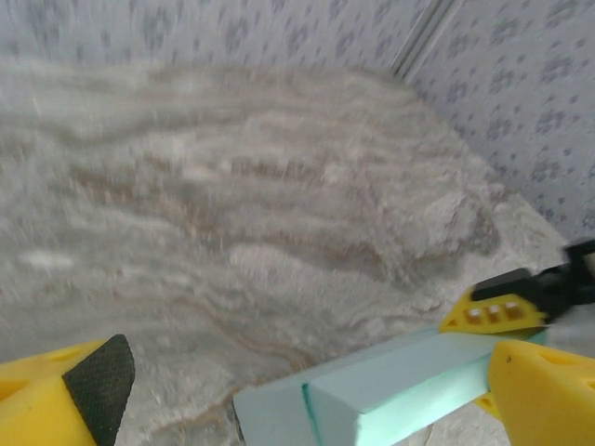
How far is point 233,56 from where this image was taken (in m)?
0.545

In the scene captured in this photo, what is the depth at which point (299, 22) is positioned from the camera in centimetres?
56.8

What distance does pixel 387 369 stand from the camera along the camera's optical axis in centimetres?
17.9

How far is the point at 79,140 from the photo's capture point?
34.1 centimetres

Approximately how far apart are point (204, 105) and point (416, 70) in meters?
0.547

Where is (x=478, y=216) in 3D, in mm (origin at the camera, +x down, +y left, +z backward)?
(-10, -259, -534)

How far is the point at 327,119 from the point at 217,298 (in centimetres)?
34.2

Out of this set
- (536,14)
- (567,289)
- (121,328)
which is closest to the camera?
(567,289)

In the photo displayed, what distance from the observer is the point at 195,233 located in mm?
328

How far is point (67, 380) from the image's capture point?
71mm

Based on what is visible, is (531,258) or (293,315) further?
(531,258)

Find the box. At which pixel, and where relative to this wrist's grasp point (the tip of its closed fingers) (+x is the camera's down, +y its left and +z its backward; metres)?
(400,381), offset (0.038, -0.044, -0.075)

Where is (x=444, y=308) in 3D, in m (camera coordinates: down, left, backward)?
(0.092, -0.153, -0.390)

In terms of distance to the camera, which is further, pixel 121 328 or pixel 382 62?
pixel 382 62

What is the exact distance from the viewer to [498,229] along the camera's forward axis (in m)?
0.533

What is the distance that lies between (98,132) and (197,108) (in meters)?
0.122

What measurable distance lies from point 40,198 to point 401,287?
341 millimetres

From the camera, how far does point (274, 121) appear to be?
1.587 ft
